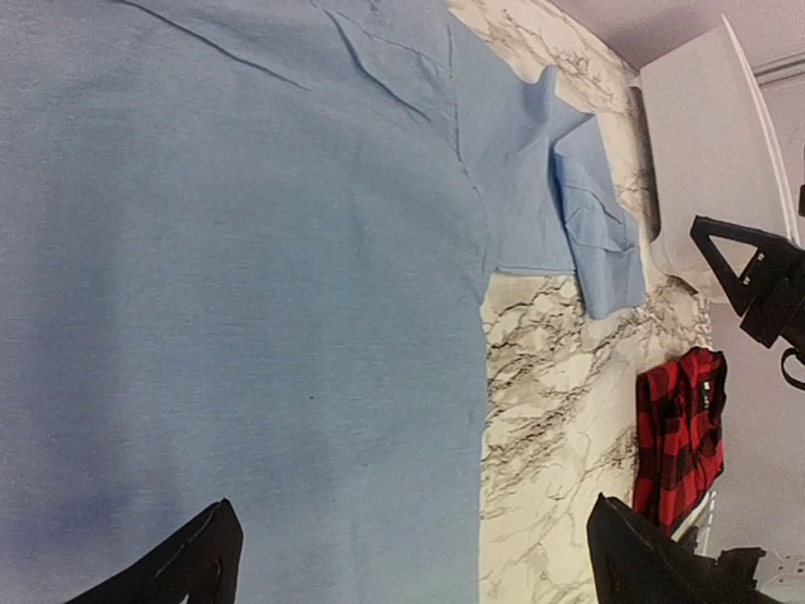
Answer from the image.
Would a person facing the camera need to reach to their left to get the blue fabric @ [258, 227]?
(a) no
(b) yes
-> a
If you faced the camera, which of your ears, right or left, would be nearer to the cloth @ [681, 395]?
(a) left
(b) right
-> a
